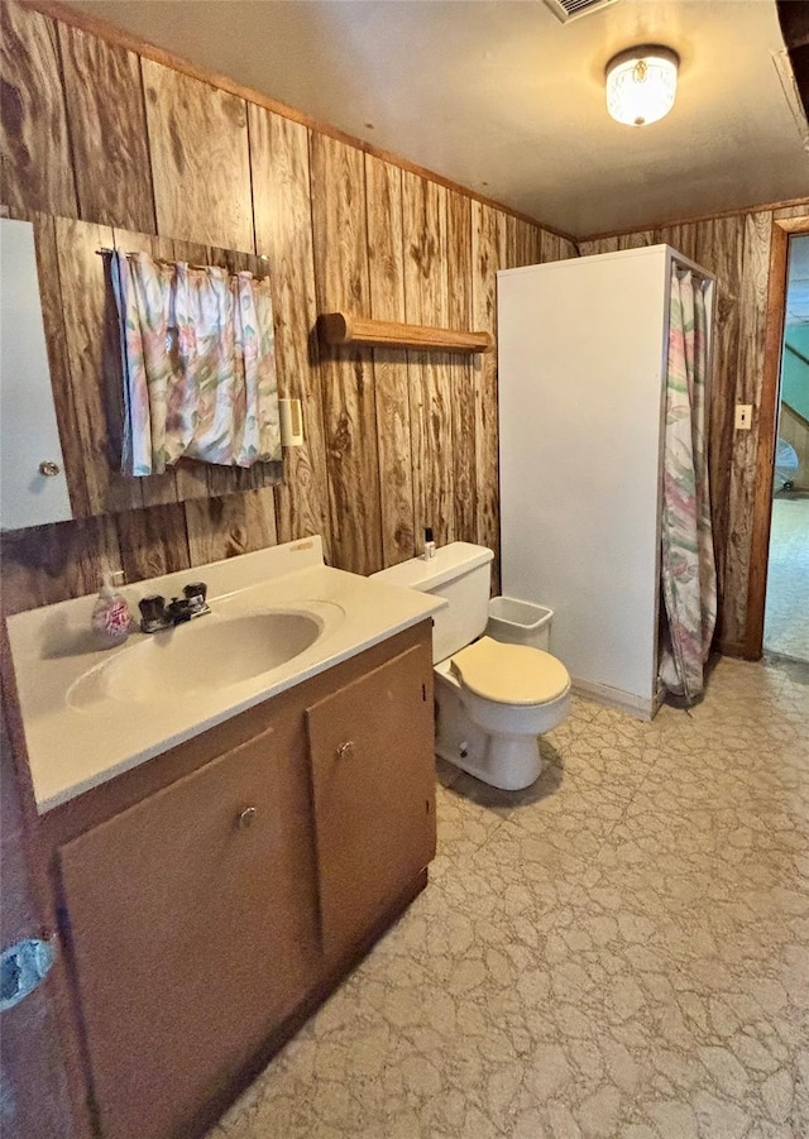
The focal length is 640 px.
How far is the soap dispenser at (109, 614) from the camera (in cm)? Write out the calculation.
Edge pixels: (107, 572), (106, 647)
Physical span: about 16.9 cm
Span in the image = sqrt((107 - 106)^2 + (647 - 572)^2) = 75 px
Distance = focal length * physical span / span in the image = 640 * 16.9 / 75 = 144.2 cm
